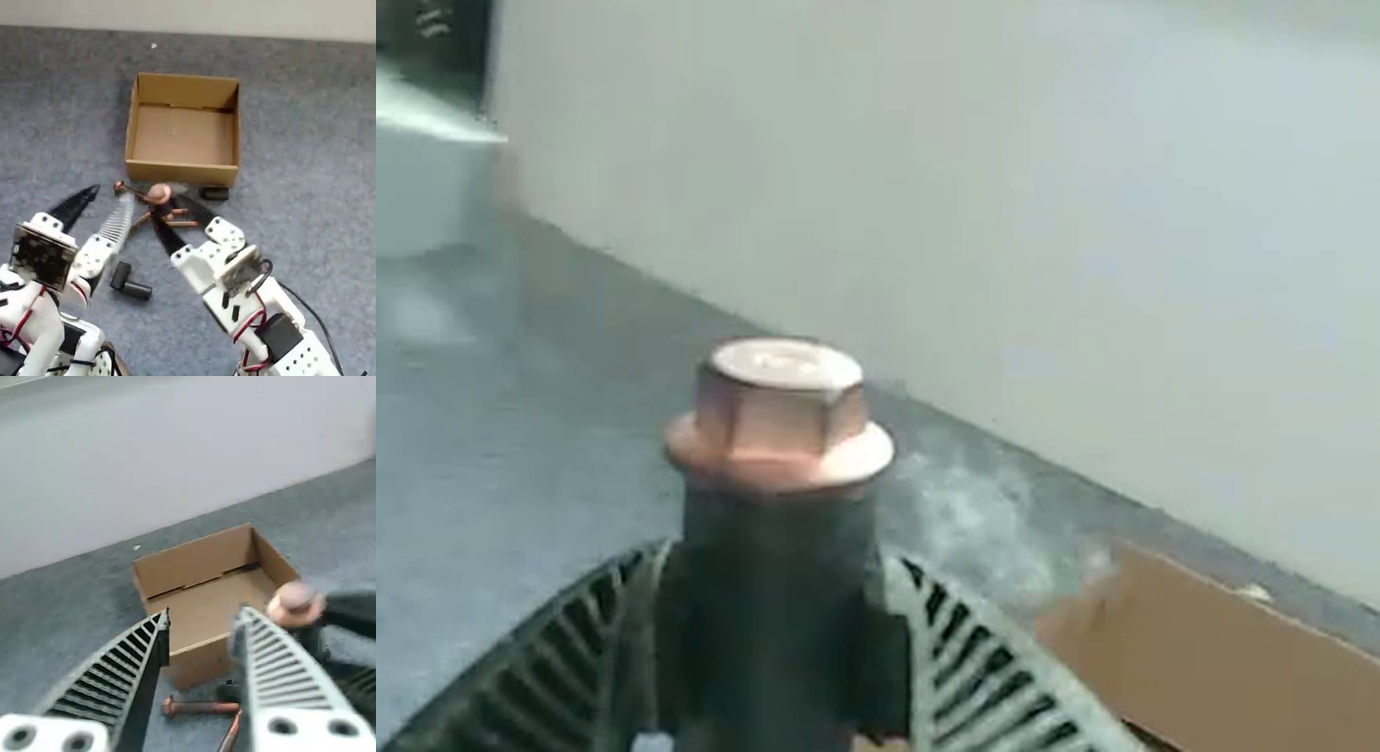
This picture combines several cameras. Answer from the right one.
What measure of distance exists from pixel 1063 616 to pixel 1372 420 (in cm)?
17.8

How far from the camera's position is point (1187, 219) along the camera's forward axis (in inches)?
19.55

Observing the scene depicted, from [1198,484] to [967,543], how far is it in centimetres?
11.2

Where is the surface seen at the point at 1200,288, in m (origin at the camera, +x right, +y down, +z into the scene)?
(0.132, -0.036, 0.499)

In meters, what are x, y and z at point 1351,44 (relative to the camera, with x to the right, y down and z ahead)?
(0.172, -0.121, 0.444)

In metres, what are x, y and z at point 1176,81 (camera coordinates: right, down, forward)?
(0.120, -0.119, 0.488)

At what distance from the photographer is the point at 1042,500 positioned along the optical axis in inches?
20.33

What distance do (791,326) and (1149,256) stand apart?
20.7 cm

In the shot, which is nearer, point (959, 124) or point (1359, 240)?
point (1359, 240)

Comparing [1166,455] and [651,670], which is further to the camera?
[1166,455]

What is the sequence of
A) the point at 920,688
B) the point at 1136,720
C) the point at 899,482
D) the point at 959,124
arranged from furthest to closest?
the point at 959,124 → the point at 899,482 → the point at 1136,720 → the point at 920,688

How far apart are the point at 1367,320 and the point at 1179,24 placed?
137 millimetres

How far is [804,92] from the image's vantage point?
1.992 ft

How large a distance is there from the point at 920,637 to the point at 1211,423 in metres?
0.419

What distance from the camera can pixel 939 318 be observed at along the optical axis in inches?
22.87

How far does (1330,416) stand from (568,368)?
32.6cm

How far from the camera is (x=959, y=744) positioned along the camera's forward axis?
0.097m

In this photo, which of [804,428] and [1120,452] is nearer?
[804,428]

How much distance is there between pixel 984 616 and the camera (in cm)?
11.3

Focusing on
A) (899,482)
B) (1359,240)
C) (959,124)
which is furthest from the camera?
(959,124)

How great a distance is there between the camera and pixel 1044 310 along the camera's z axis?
54.5 centimetres

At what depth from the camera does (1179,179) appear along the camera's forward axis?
19.51 inches

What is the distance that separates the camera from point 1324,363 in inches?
18.67
